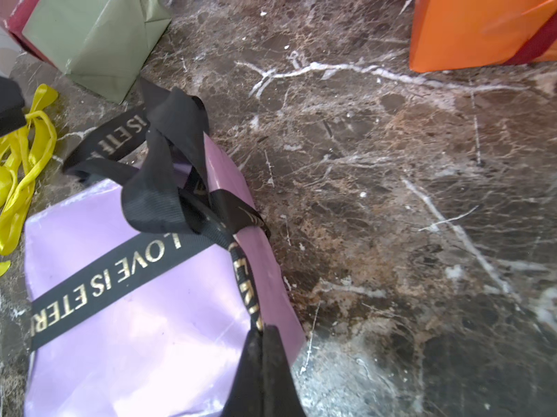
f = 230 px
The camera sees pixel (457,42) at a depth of 0.150 meters.
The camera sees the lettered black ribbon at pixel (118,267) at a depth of 0.129 meters.
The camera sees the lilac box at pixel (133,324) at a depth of 0.120 meters.
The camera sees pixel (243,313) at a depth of 0.106 meters.
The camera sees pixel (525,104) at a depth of 0.158 meters.
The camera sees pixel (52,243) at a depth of 0.142 meters.
